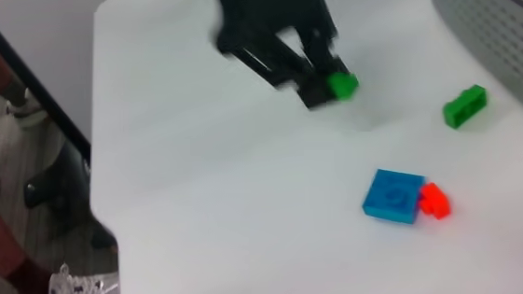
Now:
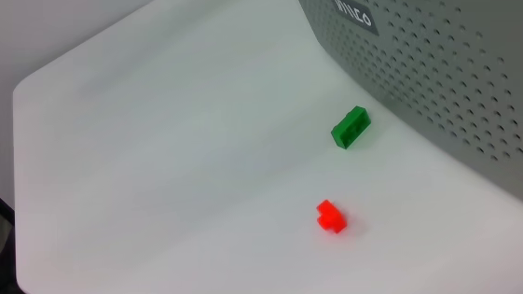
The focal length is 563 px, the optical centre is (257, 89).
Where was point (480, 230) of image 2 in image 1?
out of view
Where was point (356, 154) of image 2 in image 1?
[468, 137]
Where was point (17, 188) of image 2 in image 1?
[96, 110]
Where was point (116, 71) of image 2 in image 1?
[203, 7]
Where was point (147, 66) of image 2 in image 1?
hidden
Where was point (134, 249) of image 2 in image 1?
[215, 194]
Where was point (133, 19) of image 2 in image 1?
out of view
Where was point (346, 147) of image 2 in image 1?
[456, 127]
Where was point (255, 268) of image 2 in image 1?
[346, 239]
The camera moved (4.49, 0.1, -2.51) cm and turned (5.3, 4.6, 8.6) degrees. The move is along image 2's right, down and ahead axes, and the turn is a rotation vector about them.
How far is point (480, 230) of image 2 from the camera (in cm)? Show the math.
Same point in image 1: out of view, so can't triangulate
Depth ≈ 33.2 cm
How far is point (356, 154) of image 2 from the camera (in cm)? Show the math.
Same point in image 1: (468, 137)
Lens distortion: small
Corrected for the turn = (468, 137) rotated by (-5.3, -4.6, -8.6) degrees = (428, 159)
Shift in x = 428 − 356 = 72 px
Pixels from centre = 428 − 257 = 171 px
Depth = (focal length × move right − pixels from centre × move ahead) / shift = (563 × 4.49 − 171 × (-2.51)) / 72 = (2527.87 − (-429.21)) / 72 = 2957.08 / 72 = 41.1 cm
